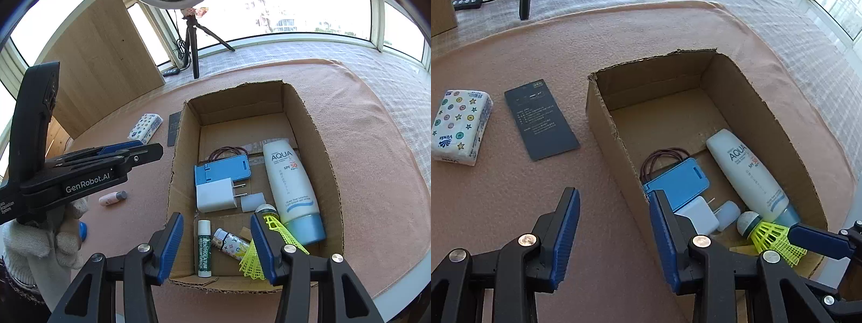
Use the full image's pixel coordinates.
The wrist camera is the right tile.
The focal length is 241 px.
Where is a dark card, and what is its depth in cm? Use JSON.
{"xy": [541, 118], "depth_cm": 24.6}
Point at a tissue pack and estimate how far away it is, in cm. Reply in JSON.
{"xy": [460, 127], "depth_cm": 19.6}
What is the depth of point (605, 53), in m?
0.31
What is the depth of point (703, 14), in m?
0.42
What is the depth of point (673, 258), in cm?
7.4
